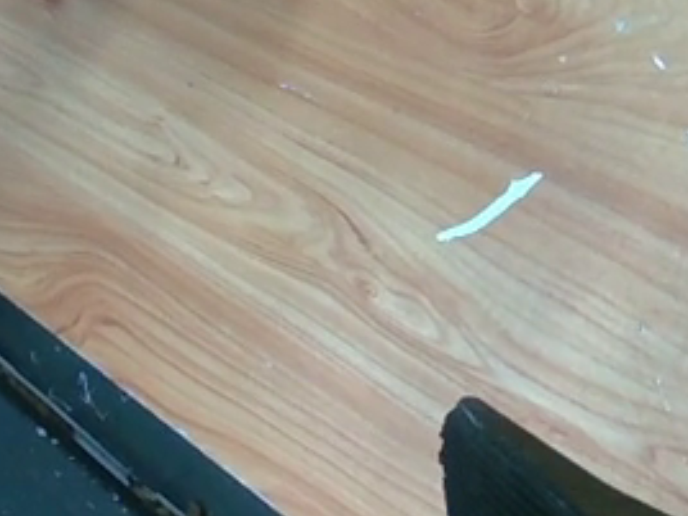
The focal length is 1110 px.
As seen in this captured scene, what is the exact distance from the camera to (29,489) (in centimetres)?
40.2

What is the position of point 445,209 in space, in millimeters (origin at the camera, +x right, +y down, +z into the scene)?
(27, -13, 311)

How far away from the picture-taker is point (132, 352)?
0.377m

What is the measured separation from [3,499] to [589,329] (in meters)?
0.240

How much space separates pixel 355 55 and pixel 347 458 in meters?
0.119

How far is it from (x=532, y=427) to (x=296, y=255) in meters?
0.091

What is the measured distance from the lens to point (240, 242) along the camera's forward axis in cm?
35.2

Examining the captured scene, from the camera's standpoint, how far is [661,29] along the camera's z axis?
0.919 feet

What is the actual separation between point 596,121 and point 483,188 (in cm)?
3.5

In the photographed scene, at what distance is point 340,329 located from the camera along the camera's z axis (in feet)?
1.076

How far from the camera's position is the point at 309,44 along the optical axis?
342 mm

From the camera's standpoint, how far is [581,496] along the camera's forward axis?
0.107 metres

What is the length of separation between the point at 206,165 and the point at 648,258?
0.149 meters

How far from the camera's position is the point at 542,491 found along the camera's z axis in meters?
0.108

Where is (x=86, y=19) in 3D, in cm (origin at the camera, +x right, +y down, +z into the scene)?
(-9.6, -8.9, 40.3)

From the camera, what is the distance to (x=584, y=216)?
0.288 metres

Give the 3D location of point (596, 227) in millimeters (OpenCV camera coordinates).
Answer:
(62, -8, 286)
